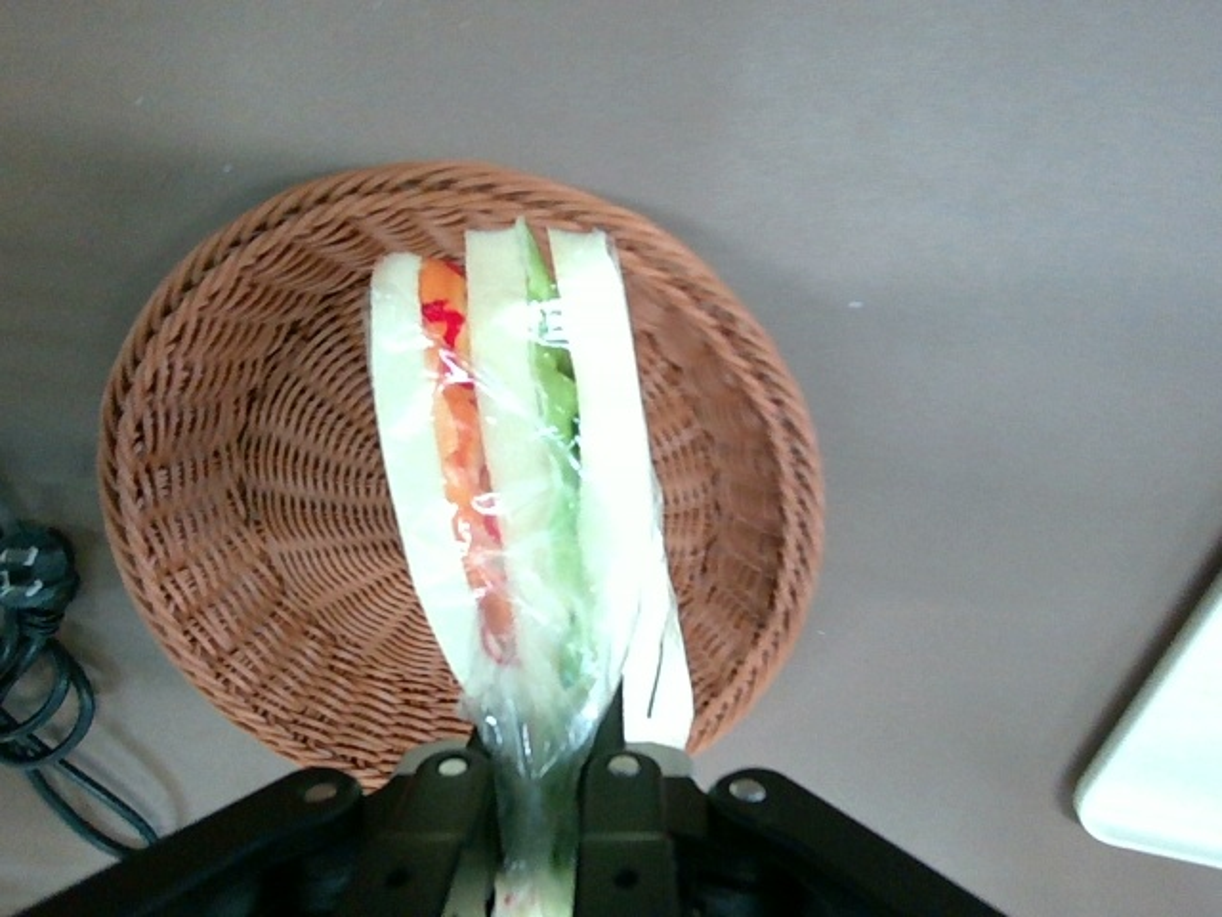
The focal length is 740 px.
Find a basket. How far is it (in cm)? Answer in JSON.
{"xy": [252, 533], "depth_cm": 34.8}
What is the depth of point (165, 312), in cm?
26.9
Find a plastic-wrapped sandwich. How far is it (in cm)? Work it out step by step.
Location: (503, 362)
Edges: (480, 233), (576, 807)
Size in the image = √((576 − 480)² + (807 − 233)²) = 582 px
Actual size ≈ 10.9 cm
Depth = focal length × actual size ÷ size in the image = 740 × 10.9 ÷ 582 = 13.9 cm
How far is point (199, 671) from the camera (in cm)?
32.6
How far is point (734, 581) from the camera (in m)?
0.34
